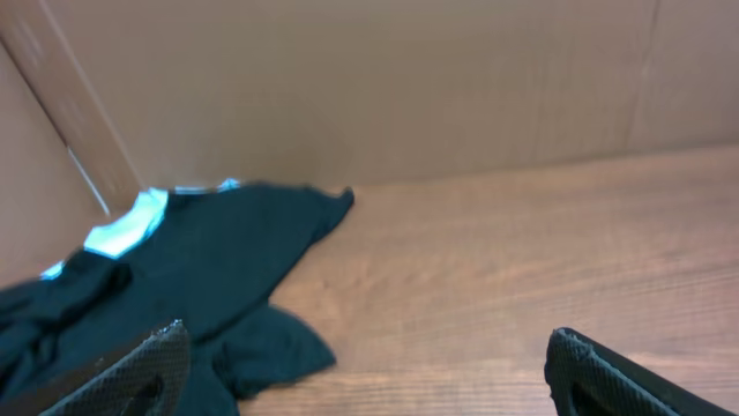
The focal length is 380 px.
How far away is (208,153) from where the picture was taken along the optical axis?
61.1 centimetres

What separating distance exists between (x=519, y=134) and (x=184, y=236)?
513 millimetres

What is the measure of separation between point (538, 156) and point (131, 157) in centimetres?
66.9

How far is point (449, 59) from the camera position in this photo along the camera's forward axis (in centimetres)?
52.4

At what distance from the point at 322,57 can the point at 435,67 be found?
0.160m

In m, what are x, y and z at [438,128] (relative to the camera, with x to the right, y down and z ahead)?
(0.104, -0.123, 0.579)

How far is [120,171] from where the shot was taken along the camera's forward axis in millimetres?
636

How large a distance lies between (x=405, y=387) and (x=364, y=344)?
2.23 inches

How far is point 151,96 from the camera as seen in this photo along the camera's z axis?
561 mm

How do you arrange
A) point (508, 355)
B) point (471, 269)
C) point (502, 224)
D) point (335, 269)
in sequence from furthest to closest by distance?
point (502, 224) → point (335, 269) → point (471, 269) → point (508, 355)

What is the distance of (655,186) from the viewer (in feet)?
1.627

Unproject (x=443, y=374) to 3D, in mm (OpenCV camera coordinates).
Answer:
(57, 129, 290)

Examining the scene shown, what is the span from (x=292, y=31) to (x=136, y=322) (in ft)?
1.305

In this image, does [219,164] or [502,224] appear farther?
[219,164]

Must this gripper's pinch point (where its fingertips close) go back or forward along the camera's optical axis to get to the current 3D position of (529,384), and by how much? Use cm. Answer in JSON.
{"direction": "forward", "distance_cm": 17.8}

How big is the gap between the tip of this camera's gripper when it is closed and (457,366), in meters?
0.230

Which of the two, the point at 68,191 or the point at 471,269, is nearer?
the point at 471,269

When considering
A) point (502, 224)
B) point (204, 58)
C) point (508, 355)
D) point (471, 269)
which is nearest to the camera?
point (508, 355)

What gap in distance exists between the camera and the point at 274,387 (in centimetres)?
30.1

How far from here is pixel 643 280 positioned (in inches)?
13.75

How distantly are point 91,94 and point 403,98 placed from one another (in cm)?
47.1

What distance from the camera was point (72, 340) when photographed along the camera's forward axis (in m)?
0.329

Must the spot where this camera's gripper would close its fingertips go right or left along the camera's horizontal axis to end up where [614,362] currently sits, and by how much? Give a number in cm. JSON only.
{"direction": "right", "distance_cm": 4.9}

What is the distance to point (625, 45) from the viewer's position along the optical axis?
1.689 ft

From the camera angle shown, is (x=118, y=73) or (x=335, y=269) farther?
(x=118, y=73)

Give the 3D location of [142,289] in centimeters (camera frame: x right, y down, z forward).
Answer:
(-23.9, 8.4, 38.9)

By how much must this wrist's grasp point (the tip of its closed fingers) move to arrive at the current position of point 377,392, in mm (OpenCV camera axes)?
(6, 106, 190)
